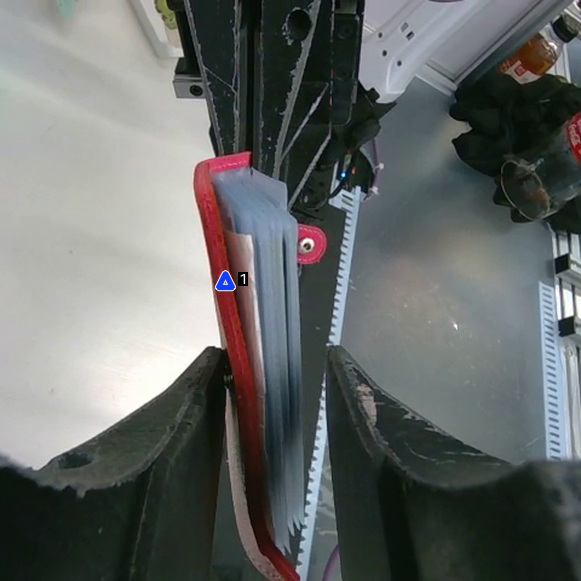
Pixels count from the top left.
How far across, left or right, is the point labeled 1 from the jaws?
0.011 metres to the left
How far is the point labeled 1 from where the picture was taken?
0.121 metres
